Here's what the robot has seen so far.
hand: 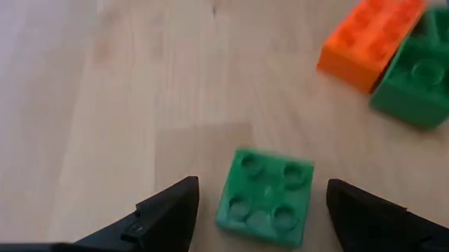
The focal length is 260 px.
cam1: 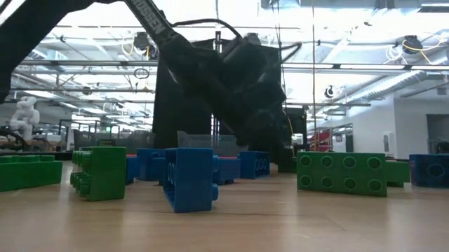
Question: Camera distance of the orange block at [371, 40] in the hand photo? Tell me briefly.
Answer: It's roughly 126 mm from the lens.

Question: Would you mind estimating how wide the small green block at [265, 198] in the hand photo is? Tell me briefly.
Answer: Around 34 mm across.

